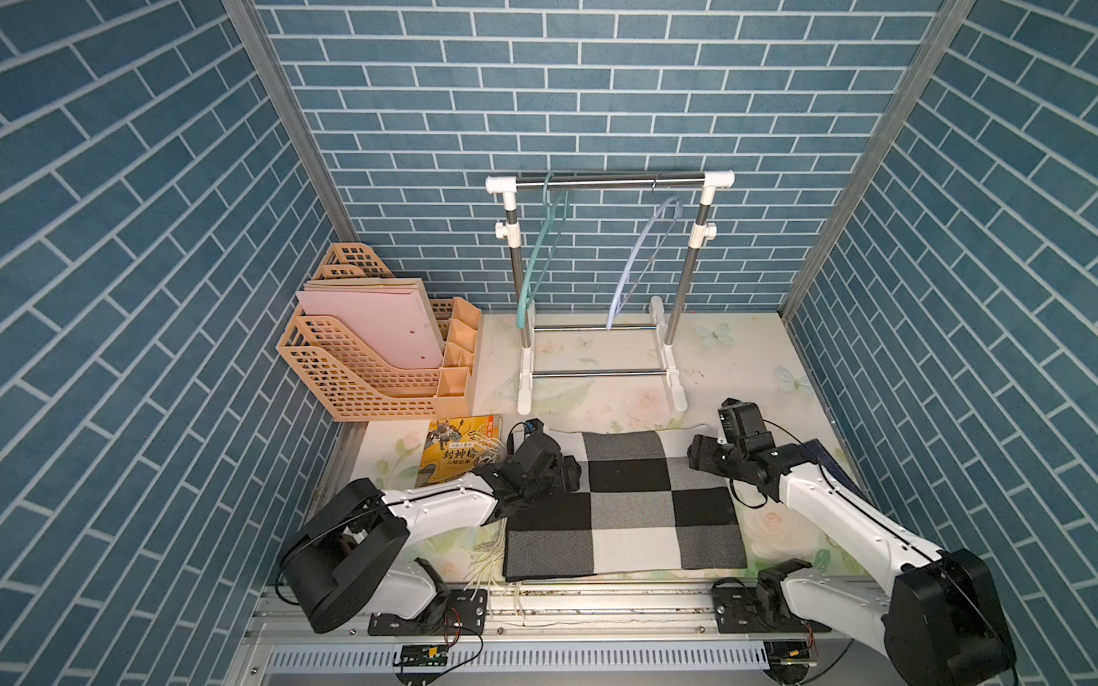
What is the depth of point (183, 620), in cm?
60.8
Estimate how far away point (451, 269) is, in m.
1.15
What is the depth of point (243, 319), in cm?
71.8
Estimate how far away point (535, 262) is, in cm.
76.5
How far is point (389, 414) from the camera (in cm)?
98.6
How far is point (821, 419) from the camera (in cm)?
102.6
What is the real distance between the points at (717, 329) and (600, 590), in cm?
76.4
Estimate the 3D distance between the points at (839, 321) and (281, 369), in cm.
125.9
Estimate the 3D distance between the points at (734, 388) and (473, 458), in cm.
67.5
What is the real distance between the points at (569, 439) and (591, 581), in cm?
28.8
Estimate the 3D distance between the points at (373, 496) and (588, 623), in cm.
48.9
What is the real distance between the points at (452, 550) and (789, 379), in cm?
90.4
